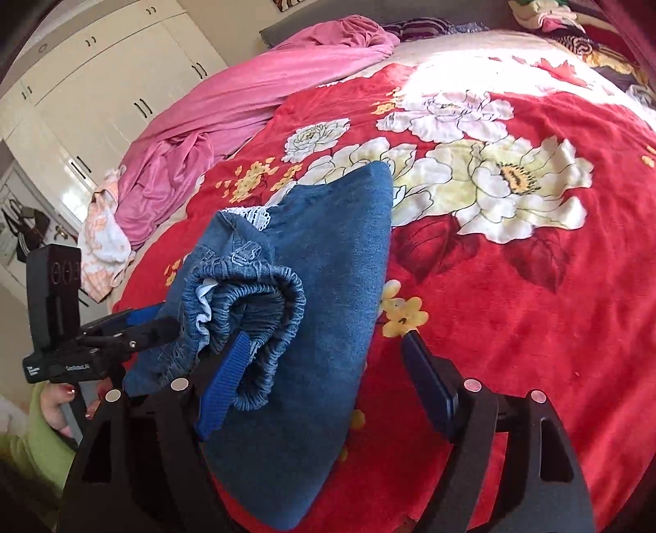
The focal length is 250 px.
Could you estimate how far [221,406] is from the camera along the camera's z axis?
0.07 meters

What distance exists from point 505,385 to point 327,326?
9.3 centimetres

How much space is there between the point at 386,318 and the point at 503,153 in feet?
0.59

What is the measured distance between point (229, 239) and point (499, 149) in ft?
0.80

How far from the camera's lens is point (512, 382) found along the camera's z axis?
8.1 centimetres

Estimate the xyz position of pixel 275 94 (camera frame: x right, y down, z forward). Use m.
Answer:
(-0.152, -0.525, 0.611)

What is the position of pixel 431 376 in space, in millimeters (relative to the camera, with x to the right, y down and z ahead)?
(38, 39, 80)

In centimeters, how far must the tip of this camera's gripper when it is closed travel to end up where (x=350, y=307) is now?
2.1

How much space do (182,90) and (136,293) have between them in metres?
2.58

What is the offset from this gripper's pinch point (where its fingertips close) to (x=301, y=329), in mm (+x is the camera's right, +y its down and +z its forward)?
(-14, -5, 1)

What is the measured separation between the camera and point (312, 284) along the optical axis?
0.14 m

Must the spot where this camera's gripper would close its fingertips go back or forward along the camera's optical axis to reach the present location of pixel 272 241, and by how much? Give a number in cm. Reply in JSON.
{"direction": "forward", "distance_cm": 5.4}

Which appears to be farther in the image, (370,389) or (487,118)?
(487,118)

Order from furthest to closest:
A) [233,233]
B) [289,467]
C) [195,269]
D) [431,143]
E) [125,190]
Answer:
1. [125,190]
2. [431,143]
3. [233,233]
4. [195,269]
5. [289,467]

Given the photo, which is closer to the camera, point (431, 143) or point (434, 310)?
point (434, 310)

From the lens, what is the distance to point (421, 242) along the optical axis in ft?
0.47

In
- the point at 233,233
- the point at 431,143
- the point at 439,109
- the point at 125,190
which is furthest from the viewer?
the point at 125,190

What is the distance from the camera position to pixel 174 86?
1652mm

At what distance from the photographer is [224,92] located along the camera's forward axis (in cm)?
56.1

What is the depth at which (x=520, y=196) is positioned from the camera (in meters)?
0.13

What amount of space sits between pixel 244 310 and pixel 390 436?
0.328ft

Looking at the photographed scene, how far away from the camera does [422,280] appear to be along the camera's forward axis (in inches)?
5.13

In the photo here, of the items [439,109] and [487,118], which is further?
[439,109]

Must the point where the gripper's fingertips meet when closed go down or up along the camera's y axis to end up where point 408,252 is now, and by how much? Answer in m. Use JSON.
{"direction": "up", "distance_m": 0.046}

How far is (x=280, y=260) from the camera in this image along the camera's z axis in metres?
0.17

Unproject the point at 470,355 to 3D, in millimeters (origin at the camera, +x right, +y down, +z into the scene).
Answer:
(68, 40, 99)

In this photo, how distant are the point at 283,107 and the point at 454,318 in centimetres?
69.2
